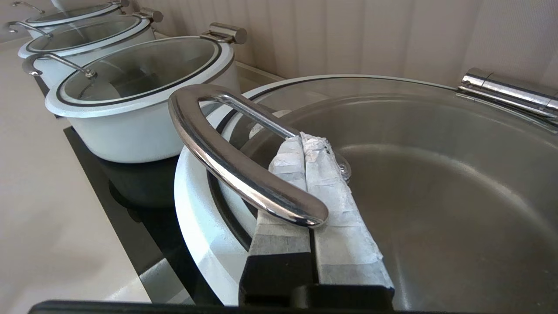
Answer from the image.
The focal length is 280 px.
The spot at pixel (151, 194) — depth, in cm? Roughly 43.0 centimeters.
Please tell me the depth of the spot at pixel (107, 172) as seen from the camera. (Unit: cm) Roughly 48.5 centimeters.
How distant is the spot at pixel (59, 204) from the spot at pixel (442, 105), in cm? Roughly 55.5 centimeters.
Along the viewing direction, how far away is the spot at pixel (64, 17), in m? Roughly 0.930 meters.
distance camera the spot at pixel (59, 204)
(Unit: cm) Roughly 43.3 centimeters.
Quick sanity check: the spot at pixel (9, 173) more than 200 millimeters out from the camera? Yep.
